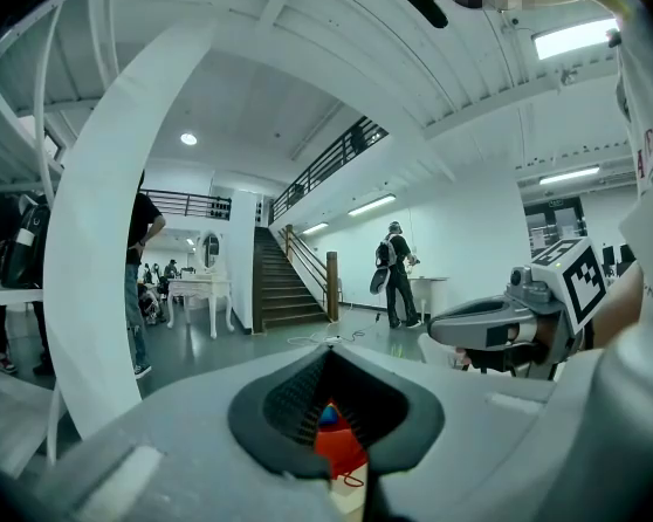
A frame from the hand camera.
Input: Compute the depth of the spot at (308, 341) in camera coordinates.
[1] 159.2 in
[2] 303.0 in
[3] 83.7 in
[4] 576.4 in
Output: [3] 83.7 in
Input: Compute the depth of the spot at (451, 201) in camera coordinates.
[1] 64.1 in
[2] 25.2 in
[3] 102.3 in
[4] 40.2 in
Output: [3] 102.3 in
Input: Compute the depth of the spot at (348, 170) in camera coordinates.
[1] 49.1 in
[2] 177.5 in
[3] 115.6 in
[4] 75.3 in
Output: [3] 115.6 in
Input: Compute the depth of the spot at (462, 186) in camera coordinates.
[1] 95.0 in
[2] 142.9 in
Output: [1] 95.0 in
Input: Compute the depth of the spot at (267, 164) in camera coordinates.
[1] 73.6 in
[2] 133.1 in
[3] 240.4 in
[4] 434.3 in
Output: [3] 240.4 in
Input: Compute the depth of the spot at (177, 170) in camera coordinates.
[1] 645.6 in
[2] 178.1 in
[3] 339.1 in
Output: [2] 178.1 in
